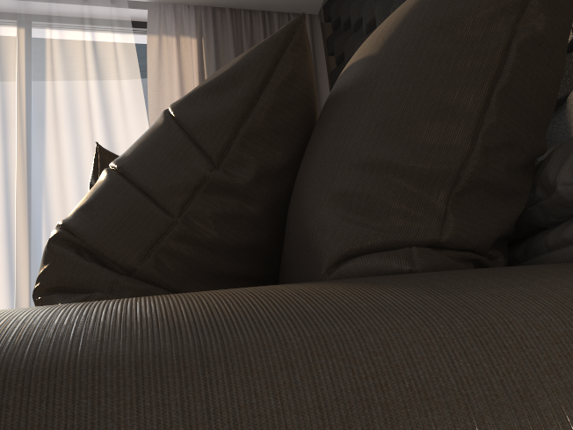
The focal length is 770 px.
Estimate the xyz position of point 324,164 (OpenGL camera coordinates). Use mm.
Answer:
(47, 62, -952)

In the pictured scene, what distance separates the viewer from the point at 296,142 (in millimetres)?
1100

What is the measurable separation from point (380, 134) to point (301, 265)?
0.19 meters

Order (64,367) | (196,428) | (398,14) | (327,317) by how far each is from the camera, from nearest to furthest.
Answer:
(196,428), (64,367), (327,317), (398,14)

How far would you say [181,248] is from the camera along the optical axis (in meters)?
1.07

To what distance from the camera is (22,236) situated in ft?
11.9

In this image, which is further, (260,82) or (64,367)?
(260,82)

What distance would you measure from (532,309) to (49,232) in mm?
3449

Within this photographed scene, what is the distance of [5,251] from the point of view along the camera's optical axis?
12.0 feet

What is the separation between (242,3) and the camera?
414 cm

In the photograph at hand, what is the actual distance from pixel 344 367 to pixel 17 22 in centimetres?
381

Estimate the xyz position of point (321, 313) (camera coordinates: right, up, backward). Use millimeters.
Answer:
(23, -63, -503)

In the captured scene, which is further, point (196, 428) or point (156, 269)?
point (156, 269)

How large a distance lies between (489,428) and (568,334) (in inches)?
3.6

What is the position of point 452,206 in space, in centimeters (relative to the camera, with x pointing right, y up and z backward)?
(19, 1, -88)

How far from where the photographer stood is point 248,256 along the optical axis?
112cm

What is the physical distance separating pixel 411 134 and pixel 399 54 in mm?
117

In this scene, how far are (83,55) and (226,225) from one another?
310 centimetres

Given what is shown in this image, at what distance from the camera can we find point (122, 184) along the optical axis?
111cm

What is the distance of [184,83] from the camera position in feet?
13.1

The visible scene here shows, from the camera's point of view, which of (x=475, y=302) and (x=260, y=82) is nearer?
(x=475, y=302)

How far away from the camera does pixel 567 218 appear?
0.94m

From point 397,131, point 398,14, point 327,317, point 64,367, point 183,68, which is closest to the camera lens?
point 64,367
